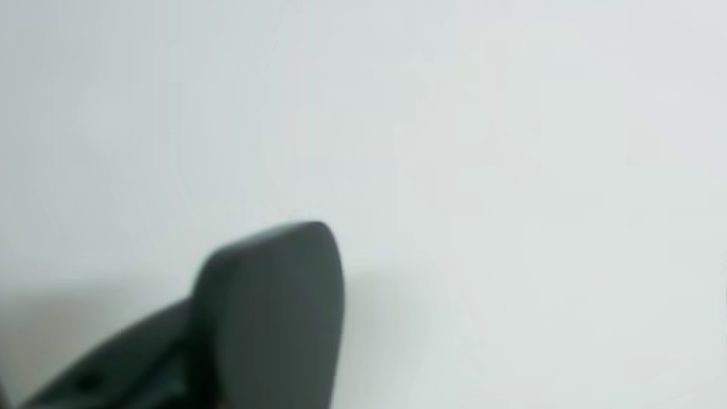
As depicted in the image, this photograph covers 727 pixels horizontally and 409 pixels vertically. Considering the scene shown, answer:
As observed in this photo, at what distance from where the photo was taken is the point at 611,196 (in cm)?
20.0

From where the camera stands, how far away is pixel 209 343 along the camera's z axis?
0.273 ft

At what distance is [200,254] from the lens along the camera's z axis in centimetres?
29.1

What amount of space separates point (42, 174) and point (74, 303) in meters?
0.052

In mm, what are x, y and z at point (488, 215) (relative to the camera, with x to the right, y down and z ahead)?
(39, 3, 224)

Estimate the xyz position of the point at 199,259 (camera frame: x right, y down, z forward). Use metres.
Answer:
(-0.058, 0.022, 0.292)

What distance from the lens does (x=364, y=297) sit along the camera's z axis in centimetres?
25.4

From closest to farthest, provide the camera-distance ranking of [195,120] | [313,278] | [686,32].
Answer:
1. [313,278]
2. [686,32]
3. [195,120]

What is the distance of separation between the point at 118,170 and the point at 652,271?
0.668 ft

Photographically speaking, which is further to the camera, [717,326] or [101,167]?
[101,167]

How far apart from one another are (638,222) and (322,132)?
0.110m

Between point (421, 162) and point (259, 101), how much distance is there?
2.49 inches

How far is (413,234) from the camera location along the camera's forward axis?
9.43 inches

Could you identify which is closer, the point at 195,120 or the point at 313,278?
the point at 313,278

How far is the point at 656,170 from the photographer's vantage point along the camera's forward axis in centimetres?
19.2

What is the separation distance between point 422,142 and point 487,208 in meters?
0.029

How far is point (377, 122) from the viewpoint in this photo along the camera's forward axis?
0.241 meters

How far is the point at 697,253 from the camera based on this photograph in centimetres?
18.8

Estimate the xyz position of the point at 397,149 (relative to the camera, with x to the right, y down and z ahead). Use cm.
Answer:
(1.2, -1.7, 23.8)

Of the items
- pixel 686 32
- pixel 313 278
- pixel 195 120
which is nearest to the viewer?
pixel 313 278

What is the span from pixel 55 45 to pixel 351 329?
0.496 ft

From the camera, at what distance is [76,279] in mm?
325

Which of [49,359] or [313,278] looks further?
[49,359]
